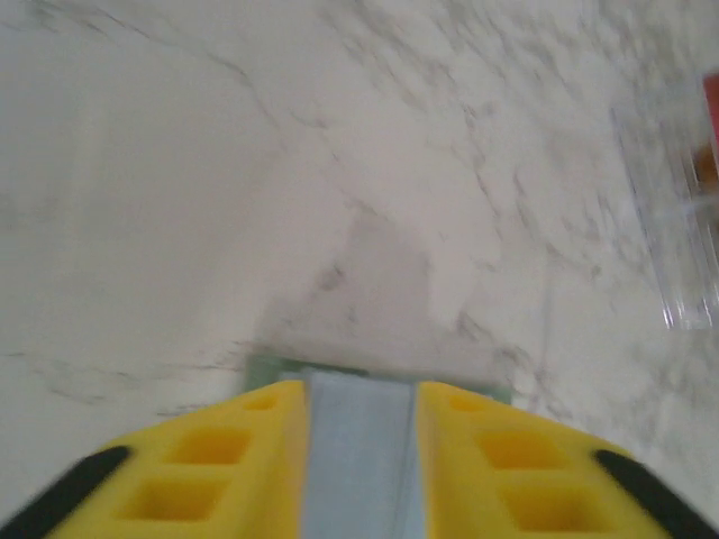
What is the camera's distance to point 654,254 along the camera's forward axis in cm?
37.8

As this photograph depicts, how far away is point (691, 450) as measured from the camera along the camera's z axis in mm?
390

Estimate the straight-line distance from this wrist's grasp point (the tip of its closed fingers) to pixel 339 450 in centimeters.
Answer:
10.0

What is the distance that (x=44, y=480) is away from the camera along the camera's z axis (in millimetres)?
136

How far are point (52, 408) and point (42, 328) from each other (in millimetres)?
26

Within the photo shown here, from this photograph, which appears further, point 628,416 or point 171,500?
point 628,416

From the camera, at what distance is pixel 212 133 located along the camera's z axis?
17.4 centimetres

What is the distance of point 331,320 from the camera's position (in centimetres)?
19.7

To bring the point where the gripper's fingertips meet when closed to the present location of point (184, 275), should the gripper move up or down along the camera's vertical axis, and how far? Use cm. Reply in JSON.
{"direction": "up", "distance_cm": 2.7}

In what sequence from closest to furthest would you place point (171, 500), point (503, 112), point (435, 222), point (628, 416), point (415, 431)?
point (171, 500)
point (415, 431)
point (435, 222)
point (503, 112)
point (628, 416)

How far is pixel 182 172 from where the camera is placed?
16.6 cm

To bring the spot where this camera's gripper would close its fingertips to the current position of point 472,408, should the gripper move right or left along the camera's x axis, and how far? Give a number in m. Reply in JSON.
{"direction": "right", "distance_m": 0.020}

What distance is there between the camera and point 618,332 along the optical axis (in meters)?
0.34

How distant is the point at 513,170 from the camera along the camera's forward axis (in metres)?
0.28

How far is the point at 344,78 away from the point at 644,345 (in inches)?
12.64

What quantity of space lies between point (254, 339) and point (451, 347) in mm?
110

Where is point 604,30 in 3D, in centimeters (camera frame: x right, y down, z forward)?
(20.6, -19.7, 36.2)

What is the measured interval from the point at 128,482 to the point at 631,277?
391mm

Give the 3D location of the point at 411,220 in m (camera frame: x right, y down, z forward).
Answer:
(0.028, -0.024, 0.228)

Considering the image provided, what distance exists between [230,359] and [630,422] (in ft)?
1.04

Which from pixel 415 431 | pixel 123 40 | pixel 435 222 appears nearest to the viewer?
pixel 123 40

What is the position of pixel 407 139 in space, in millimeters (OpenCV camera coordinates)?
(26, -67, 231)

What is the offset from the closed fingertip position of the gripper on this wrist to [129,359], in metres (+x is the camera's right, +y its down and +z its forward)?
(-0.080, 0.002, 0.056)

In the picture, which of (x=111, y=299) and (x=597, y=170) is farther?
(x=597, y=170)

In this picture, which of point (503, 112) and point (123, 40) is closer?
point (123, 40)

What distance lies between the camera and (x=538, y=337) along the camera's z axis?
28.0 centimetres

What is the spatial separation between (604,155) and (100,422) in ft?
1.23
